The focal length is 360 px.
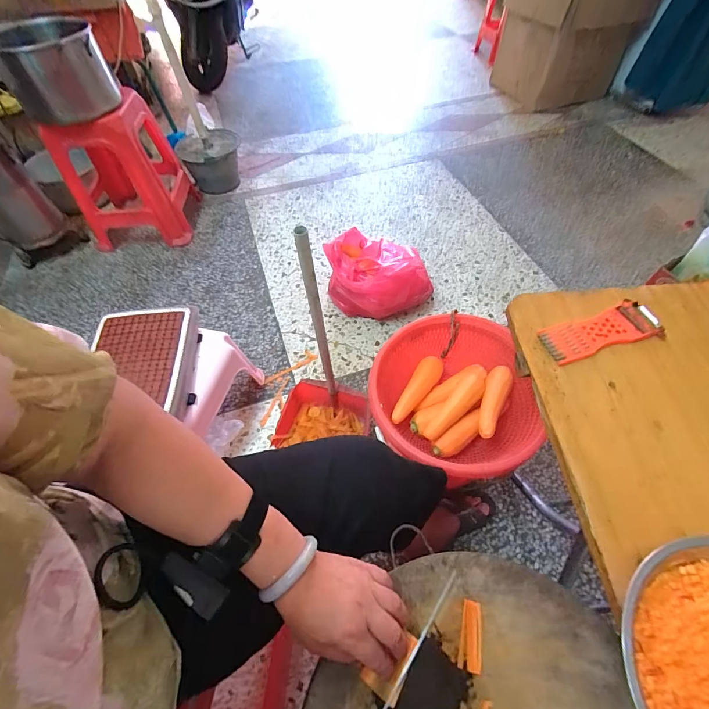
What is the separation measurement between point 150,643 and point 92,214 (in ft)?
5.205

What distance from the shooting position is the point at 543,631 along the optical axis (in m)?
0.381

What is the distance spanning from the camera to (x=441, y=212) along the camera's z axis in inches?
65.09

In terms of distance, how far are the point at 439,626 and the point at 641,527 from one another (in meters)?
0.239

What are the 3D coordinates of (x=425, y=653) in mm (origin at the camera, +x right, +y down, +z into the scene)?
(74, 313, 374)

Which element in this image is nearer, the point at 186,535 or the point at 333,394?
the point at 186,535

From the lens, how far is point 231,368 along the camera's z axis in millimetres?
966

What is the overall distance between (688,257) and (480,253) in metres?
0.642

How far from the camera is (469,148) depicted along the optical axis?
2020mm

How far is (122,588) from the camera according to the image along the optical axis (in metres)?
0.307

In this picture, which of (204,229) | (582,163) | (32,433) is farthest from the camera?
(582,163)

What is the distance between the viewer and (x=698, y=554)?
1.059ft

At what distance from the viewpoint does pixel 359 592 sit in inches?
13.80

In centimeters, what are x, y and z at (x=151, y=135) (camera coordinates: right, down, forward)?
(-84.9, -91.7, 149.3)

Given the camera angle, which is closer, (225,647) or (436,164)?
(225,647)

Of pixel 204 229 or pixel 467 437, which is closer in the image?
pixel 467 437

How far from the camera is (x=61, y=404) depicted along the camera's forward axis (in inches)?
9.19

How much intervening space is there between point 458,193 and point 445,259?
502 mm

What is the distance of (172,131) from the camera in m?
1.857

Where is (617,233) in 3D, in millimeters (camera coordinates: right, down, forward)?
(1107, -510, 1503)

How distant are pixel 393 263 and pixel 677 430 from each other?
896 millimetres

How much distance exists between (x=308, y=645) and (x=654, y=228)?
6.373 ft

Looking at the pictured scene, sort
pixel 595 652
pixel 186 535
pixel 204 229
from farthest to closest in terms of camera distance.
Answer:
1. pixel 204 229
2. pixel 595 652
3. pixel 186 535
